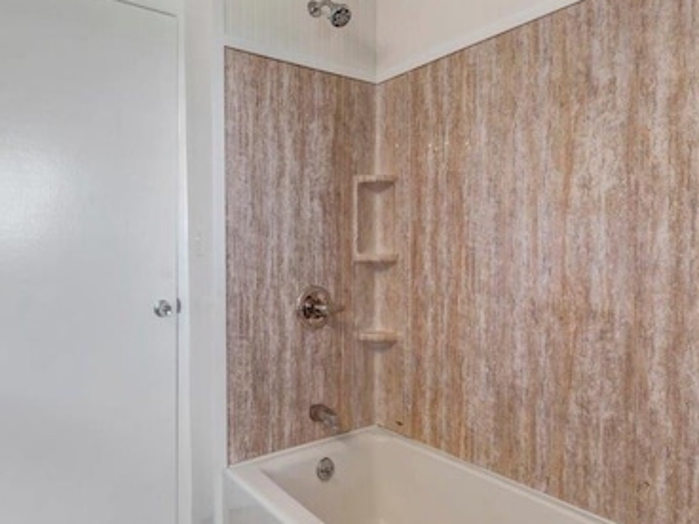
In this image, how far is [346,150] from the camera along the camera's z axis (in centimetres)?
209

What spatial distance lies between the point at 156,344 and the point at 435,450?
120 cm

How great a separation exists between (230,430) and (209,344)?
331mm

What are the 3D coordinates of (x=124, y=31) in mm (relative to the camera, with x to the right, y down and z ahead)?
(-883, -898, 1794)

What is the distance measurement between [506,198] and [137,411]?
5.26 ft

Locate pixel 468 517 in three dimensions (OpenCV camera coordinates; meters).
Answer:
(0.41, 0.92, 1.79)

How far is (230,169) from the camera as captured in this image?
69.7 inches

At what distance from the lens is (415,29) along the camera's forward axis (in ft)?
6.73

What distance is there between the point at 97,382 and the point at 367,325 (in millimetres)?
1135

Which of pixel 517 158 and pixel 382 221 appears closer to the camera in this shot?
pixel 517 158

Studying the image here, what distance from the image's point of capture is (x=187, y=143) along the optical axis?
75.5 inches

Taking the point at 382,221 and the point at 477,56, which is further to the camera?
the point at 382,221

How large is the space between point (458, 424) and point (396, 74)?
1.46 meters

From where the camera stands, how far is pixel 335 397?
2.07 meters

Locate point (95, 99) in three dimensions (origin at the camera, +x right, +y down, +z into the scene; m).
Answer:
(-0.96, -0.61, 1.73)

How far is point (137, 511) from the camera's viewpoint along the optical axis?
6.08ft

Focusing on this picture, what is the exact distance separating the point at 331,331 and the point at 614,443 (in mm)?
1043

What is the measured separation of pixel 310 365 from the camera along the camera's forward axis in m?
2.00

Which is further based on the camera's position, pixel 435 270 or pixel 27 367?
pixel 435 270

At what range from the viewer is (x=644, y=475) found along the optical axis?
4.70ft

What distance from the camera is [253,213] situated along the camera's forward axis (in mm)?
1826
